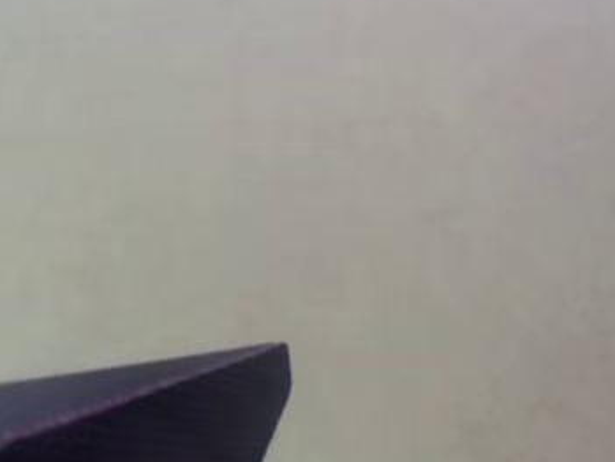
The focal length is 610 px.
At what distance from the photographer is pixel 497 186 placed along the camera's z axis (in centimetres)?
30.1

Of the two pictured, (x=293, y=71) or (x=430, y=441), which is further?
(x=293, y=71)

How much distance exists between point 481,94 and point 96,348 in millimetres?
240

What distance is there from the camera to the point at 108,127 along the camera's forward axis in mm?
311

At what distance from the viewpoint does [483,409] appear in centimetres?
26.5

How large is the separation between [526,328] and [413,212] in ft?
0.261

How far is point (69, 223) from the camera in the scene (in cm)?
29.4

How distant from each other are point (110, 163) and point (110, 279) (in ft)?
0.198

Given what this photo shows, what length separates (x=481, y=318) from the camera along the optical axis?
0.279m

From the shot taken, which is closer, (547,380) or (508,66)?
(547,380)

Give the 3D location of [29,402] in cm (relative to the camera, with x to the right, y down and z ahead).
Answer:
(-3.3, 1.9, 6.3)

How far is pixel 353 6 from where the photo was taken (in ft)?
1.103

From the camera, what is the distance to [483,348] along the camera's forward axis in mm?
274

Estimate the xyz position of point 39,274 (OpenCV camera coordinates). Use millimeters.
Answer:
(-137, 22, 285)

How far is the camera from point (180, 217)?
29.5 centimetres

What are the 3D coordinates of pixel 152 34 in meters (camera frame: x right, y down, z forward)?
(-0.093, -0.109, 0.329)

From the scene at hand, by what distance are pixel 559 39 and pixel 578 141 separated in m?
0.071

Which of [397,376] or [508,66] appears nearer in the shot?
[397,376]

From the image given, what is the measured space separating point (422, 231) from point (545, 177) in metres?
0.075

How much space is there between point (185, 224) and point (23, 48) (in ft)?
0.517

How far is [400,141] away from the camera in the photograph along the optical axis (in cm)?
30.8
